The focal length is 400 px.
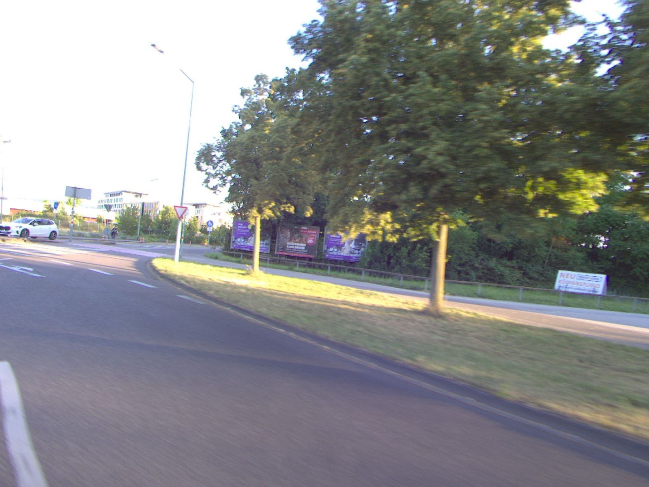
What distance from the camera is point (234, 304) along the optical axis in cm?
938

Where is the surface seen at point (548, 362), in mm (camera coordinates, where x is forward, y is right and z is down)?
(7834, 4353, 2228)

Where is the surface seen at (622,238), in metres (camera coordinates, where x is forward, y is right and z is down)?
(35.58, 26.08, -0.46)

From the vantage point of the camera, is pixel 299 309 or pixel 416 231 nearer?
pixel 299 309

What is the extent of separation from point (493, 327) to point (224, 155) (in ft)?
40.2

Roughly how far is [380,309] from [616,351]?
6135 mm

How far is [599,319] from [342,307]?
1198 centimetres

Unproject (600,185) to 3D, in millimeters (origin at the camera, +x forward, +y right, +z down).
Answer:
(10809, 7304, -1474)

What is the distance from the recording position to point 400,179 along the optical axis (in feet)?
29.7

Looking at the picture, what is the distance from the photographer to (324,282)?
63.0ft

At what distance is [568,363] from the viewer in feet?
26.1

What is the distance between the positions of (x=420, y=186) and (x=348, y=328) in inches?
130

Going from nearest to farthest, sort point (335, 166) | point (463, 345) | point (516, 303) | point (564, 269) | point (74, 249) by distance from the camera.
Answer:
point (463, 345) < point (335, 166) < point (516, 303) < point (74, 249) < point (564, 269)

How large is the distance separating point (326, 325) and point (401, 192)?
333 centimetres

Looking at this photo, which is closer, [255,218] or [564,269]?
[255,218]

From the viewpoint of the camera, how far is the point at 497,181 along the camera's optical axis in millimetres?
7794

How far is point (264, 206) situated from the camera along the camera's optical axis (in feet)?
55.6

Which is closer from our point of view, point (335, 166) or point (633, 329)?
point (335, 166)

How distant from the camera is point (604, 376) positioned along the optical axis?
23.4 feet

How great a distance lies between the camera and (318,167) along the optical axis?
40.3 ft

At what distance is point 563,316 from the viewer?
16.4 meters

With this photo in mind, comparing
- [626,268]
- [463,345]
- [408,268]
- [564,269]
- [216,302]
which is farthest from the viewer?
[626,268]

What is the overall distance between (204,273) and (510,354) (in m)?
12.4
